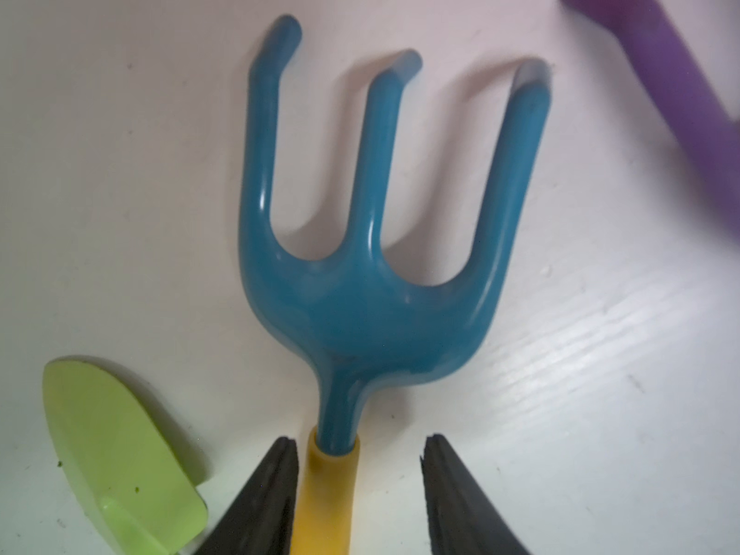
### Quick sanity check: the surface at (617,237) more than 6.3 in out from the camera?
Nope

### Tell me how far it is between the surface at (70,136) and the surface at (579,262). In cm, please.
17 cm

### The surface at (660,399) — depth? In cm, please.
9 cm

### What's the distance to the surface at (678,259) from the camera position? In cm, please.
8 cm

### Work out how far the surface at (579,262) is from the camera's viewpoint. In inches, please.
3 in

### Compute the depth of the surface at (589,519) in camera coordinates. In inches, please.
4 in

